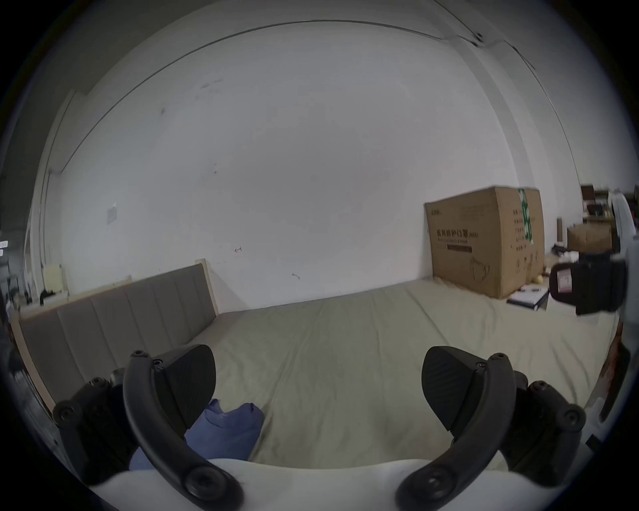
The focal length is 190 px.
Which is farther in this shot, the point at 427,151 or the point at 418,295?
the point at 427,151

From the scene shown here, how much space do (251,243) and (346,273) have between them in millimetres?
622

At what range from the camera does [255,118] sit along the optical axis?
1032mm

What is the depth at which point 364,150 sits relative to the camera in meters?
1.083

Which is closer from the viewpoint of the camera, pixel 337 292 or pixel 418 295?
pixel 418 295

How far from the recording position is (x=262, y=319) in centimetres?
95.2

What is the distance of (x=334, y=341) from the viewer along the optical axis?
2.096ft

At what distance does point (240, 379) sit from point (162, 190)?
1420mm

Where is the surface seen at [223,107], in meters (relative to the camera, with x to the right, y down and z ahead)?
(-0.725, -1.117, 1.006)

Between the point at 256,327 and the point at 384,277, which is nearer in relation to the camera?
the point at 256,327

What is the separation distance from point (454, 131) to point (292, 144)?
1.291 meters

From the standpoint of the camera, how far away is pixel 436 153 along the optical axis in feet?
3.535

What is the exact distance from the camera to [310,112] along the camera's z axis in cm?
103.9

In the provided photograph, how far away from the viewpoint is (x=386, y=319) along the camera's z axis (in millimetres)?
728

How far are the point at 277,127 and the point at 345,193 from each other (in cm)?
65.0

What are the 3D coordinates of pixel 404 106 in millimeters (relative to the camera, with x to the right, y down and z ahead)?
(634, -1121, 1029)

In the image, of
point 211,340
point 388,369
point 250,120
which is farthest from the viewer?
point 250,120

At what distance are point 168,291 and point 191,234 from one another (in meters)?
0.540

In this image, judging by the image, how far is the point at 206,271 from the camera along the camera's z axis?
111.3 cm

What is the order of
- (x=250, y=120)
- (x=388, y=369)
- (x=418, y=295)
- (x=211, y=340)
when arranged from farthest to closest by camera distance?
(x=250, y=120) > (x=418, y=295) > (x=211, y=340) > (x=388, y=369)

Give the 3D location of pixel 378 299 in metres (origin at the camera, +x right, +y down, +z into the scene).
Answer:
(0.315, 0.229, 0.960)

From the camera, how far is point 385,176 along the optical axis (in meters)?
1.107

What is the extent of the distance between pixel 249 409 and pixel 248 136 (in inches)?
54.97
